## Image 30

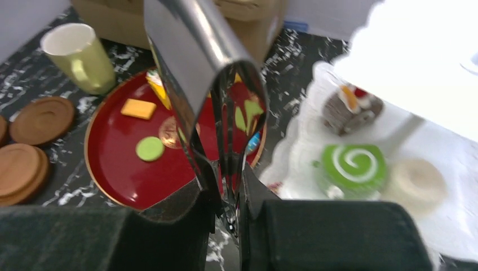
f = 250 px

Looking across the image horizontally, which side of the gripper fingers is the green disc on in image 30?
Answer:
left
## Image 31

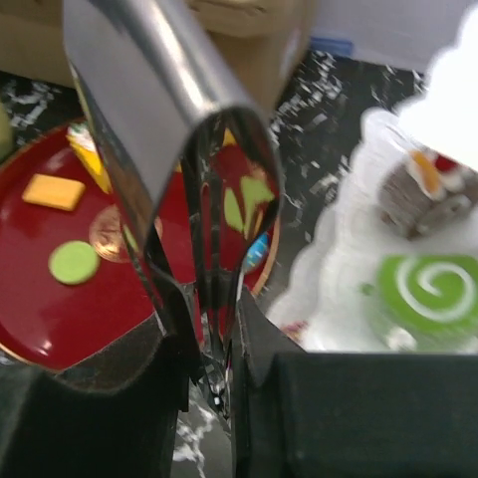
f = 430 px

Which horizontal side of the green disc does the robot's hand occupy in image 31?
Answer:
right
